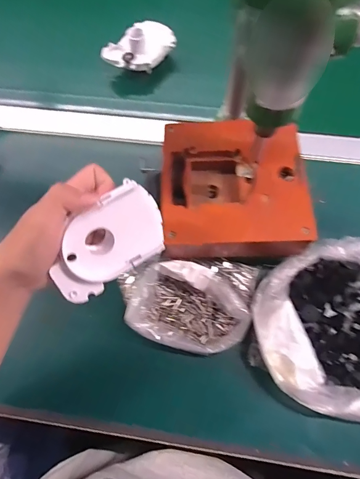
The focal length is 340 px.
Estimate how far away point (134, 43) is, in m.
0.481
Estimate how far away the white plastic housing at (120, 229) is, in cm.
28.4
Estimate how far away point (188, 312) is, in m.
0.347
